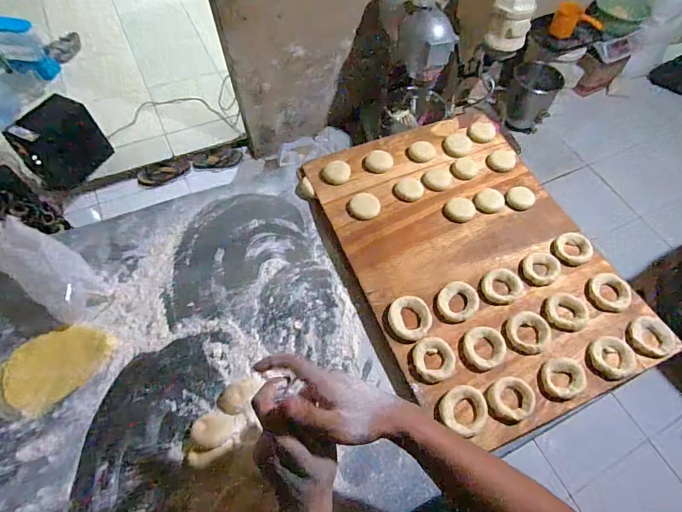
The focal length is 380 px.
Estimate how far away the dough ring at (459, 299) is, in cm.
61.2
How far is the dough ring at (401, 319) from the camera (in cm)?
60.1
